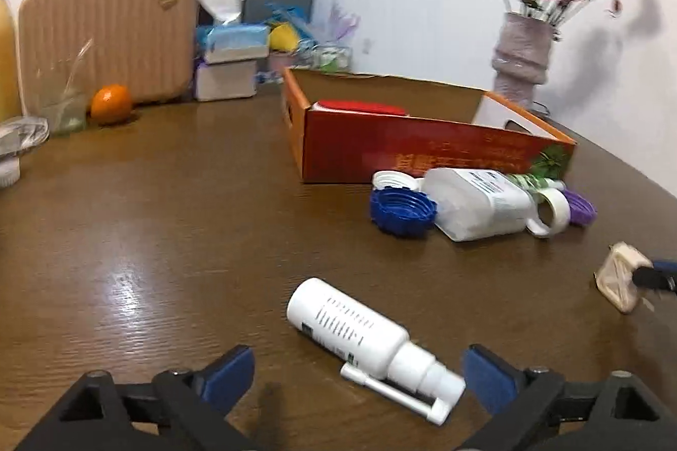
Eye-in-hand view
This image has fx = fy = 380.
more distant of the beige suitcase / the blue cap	the beige suitcase
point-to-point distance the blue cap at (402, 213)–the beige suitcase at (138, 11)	488 mm
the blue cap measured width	51 mm
